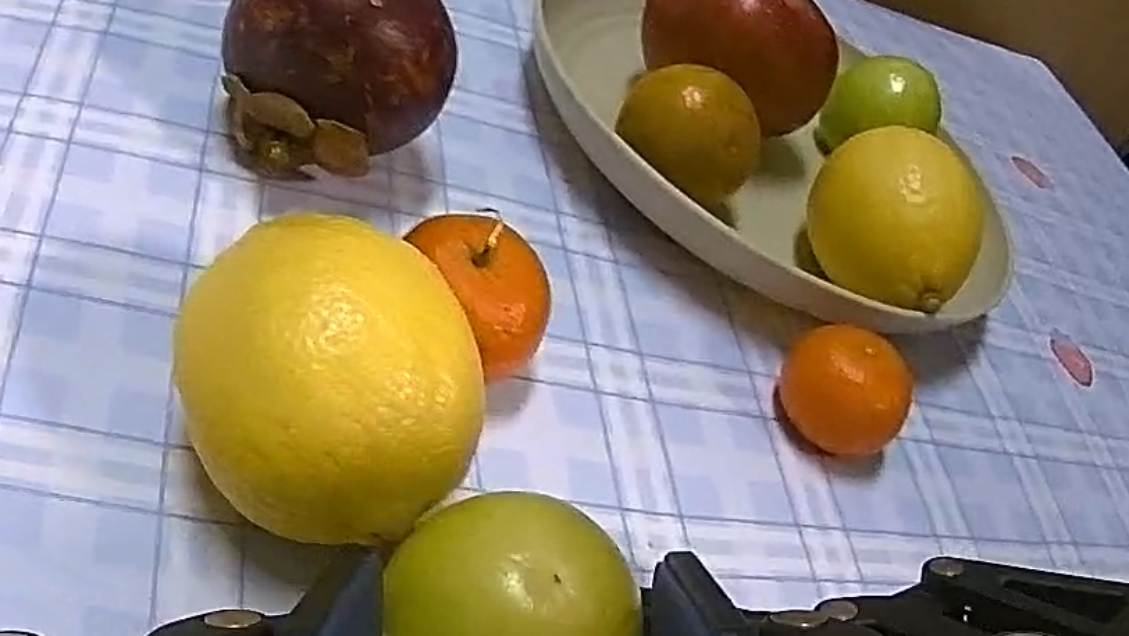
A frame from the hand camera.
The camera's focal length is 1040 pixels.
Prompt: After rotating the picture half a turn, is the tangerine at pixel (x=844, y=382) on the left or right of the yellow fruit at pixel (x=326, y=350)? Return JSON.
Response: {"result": "left"}

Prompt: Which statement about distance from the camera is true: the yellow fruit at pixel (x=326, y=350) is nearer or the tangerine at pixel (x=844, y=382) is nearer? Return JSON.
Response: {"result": "the yellow fruit is nearer"}

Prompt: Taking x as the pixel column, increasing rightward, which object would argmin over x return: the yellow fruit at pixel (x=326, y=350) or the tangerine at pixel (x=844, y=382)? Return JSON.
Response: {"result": "the yellow fruit"}

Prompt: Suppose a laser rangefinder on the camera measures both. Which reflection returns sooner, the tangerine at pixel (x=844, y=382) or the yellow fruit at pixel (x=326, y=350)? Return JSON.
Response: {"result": "the yellow fruit"}

